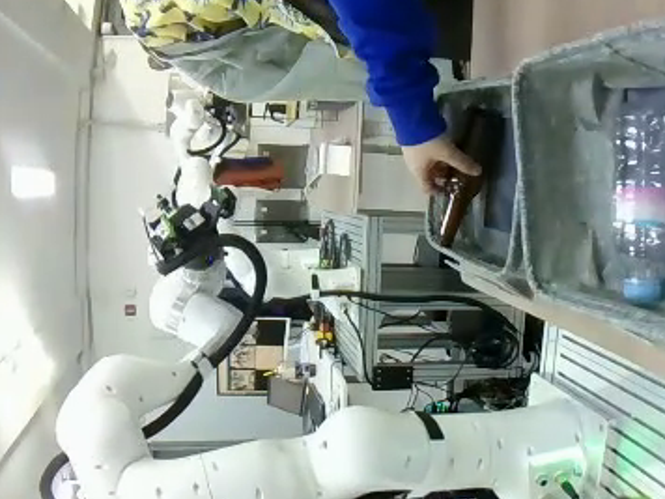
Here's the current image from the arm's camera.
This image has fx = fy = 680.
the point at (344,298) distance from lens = 229.7 centimeters
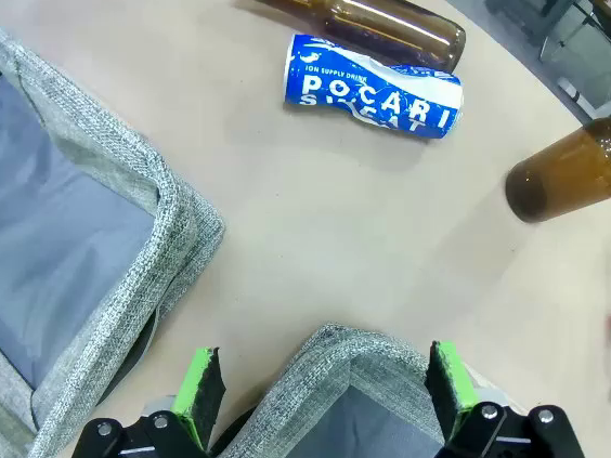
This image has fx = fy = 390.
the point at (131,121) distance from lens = 27.0 centimeters
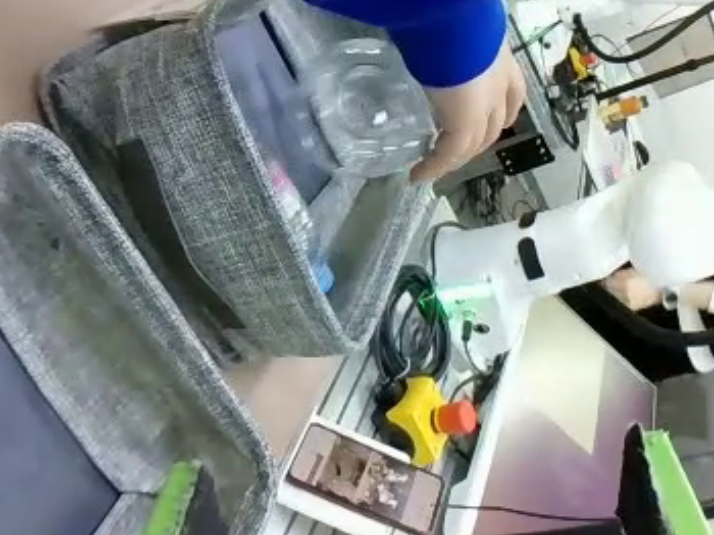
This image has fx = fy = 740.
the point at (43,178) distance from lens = 30.5 centimeters
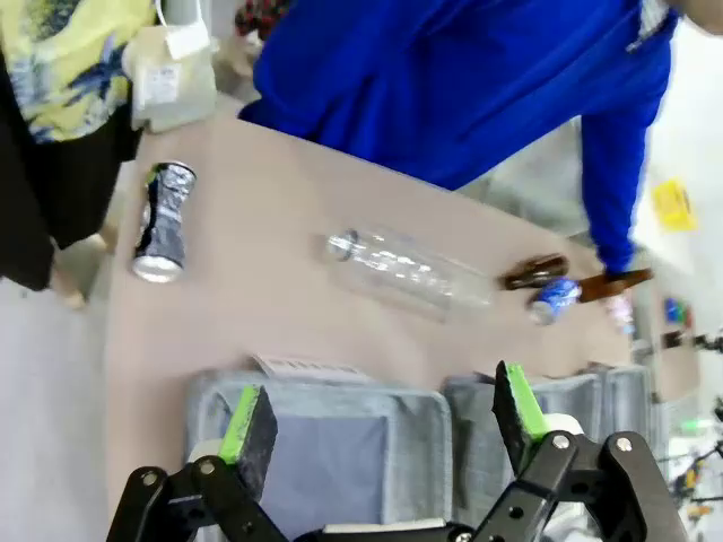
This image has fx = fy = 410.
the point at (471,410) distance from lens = 49.7 centimeters
